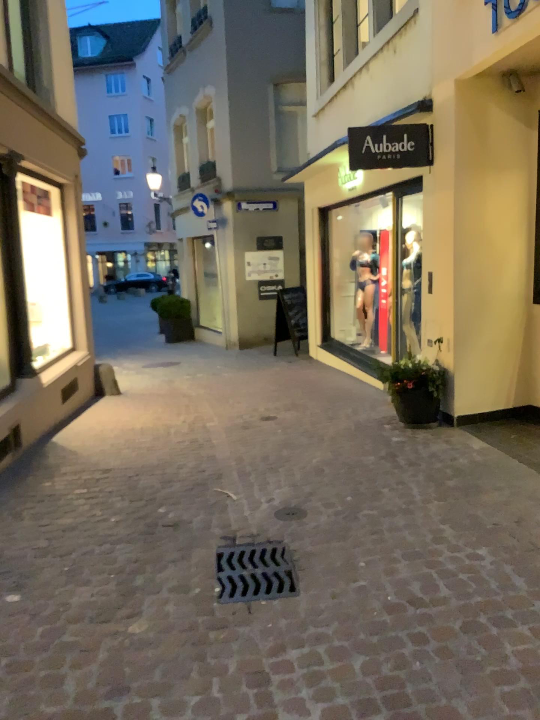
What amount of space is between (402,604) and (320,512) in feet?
3.60

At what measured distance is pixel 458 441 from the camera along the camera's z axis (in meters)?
4.70

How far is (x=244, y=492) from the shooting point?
3961mm

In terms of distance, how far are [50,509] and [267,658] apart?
202 centimetres

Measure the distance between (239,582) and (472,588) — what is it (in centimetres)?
104

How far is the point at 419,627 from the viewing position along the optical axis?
2.33m

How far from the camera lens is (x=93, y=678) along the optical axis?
6.90 feet

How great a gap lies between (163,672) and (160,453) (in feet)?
9.25

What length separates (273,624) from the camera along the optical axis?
2432 millimetres

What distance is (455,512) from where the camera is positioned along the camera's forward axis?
3389 mm

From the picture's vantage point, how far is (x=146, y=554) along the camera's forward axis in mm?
3078

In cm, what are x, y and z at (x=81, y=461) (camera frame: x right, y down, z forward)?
(-146, 85, 468)

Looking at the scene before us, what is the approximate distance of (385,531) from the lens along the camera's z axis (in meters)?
3.22

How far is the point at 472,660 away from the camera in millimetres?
2109

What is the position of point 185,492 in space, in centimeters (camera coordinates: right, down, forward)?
(-55, 92, 398)

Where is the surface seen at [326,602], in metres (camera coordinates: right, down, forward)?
(0.25, 1.07, 2.58)
